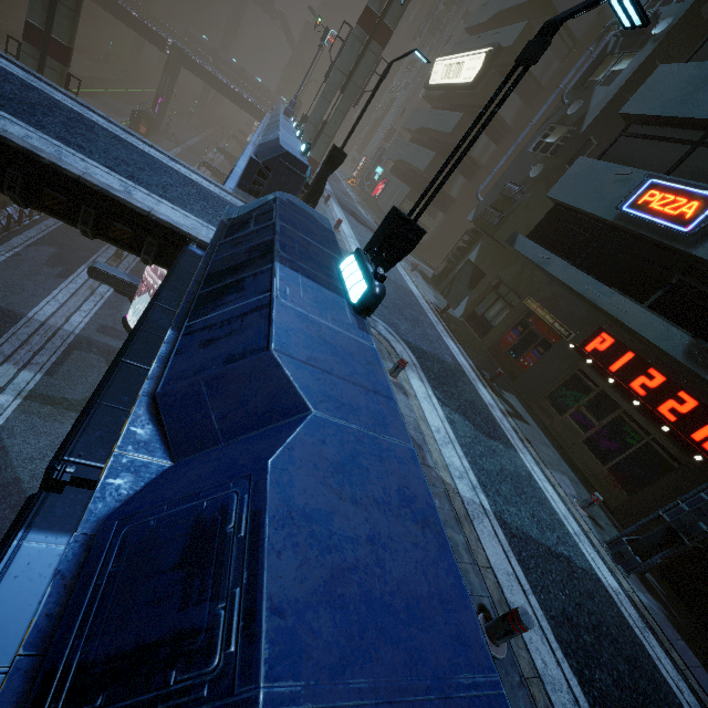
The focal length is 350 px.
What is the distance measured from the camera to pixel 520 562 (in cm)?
590

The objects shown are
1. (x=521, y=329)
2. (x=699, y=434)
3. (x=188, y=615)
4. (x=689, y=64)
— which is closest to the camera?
(x=188, y=615)

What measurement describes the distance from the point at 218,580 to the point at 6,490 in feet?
54.2

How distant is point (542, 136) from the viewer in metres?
16.8

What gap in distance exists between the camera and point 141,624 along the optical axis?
137 cm

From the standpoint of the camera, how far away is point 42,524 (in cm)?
282

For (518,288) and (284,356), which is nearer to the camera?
(284,356)

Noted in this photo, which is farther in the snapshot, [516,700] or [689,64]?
[689,64]

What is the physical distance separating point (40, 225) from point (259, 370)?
99.9ft

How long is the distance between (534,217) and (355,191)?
83.6 feet

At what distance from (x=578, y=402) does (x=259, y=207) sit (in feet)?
40.0

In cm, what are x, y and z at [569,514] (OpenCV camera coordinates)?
(519, 388, 853)

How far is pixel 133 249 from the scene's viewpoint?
9.12 m

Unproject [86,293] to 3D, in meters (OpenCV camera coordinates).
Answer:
(-16.18, -3.65, 21.44)

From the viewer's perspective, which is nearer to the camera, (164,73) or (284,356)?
(284,356)

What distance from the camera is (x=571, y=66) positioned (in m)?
24.7

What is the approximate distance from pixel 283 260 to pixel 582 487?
11.0 metres

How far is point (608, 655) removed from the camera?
5.46 metres

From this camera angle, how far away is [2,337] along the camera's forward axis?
53.8ft

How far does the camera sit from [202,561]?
1.48m

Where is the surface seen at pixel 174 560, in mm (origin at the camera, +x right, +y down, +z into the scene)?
(-776, 891, 1528)

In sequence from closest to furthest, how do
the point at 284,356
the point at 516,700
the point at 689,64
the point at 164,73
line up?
the point at 284,356, the point at 516,700, the point at 689,64, the point at 164,73

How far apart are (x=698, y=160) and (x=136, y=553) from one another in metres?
14.0
